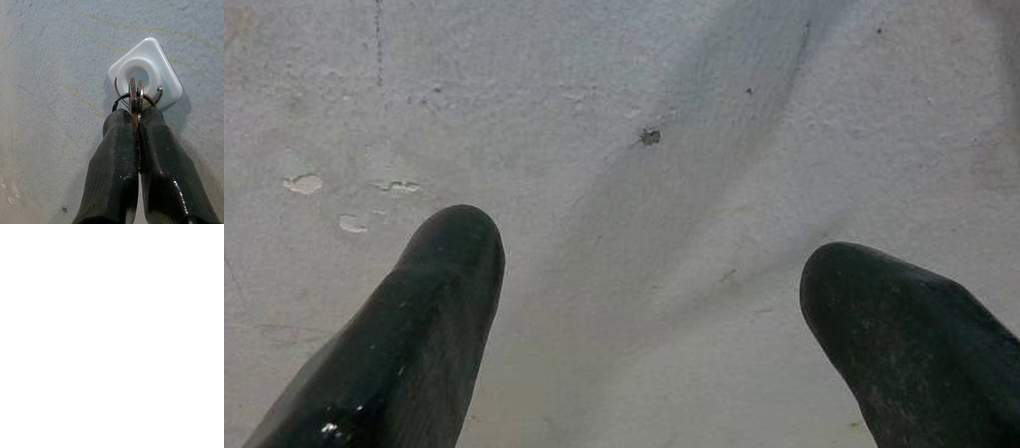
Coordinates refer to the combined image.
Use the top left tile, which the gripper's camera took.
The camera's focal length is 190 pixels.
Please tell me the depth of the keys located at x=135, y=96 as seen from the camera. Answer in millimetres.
About 110 millimetres
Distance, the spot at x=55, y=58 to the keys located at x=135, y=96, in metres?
About 0.088 metres
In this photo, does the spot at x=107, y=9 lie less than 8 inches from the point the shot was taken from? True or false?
True
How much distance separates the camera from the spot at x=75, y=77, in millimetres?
About 151 millimetres
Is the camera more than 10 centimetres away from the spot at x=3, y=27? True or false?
True
